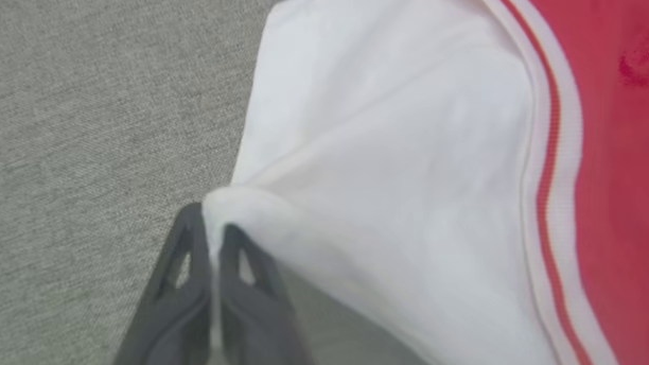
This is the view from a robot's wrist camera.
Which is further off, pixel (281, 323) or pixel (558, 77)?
pixel (558, 77)
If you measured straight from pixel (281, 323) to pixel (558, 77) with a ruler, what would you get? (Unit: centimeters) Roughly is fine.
about 11 centimeters
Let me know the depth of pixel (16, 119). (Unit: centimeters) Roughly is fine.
about 16 centimeters
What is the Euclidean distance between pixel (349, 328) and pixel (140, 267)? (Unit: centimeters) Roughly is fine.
about 6 centimeters
